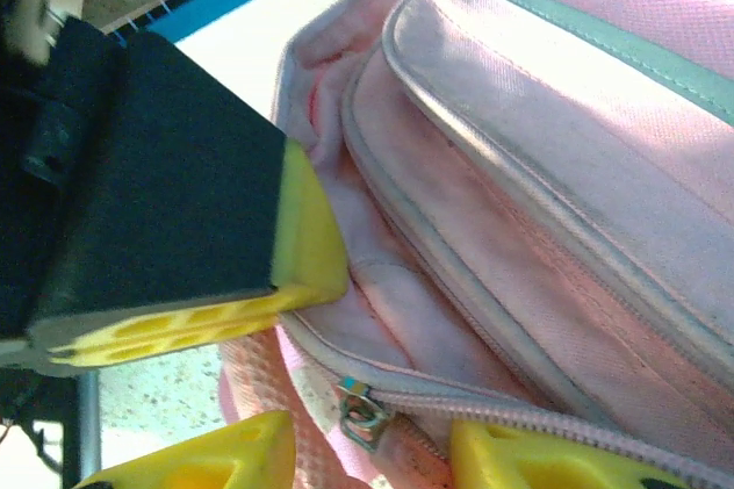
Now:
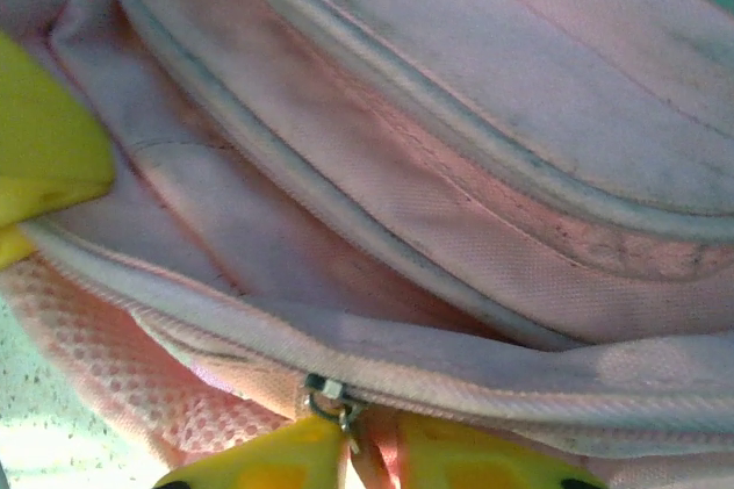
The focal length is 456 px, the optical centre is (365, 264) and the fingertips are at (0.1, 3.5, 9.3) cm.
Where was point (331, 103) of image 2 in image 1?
[521, 257]
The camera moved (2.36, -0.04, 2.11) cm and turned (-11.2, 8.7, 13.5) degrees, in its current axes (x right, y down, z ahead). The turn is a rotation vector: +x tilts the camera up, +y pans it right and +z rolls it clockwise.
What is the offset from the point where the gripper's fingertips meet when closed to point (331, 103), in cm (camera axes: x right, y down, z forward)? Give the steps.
Same point in image 1: (521, 257)
Lens distortion: small
Corrected for the turn = (521, 257) rotated by (11.2, -8.7, -13.5) degrees = (434, 141)
Shift in x = 434 - 331 = 103 px
Pixels from centre = 434 - 365 = 69 px
Depth = (focal length * move right - pixels from centre * move ahead) / shift = (456 * 2.36 - 69 * 2.11) / 103 = (1076.16 - 145.59) / 103 = 930.57 / 103 = 9.0 cm
Right of the camera = (x - centre x) * depth / focal length = (331 - 365) * 9.0 / 456 = -0.7 cm
Down from the camera = (y - centre y) * depth / focal length = (103 - 264) * 9.0 / 456 = -3.2 cm
From the fingertips = (right, down, depth) - fingertips = (-0.7, -3.2, 9.0) - (0.1, 3.5, 9.3) = (-0.8, -6.7, -0.3) cm
Would closing now pinch that exact spot? no
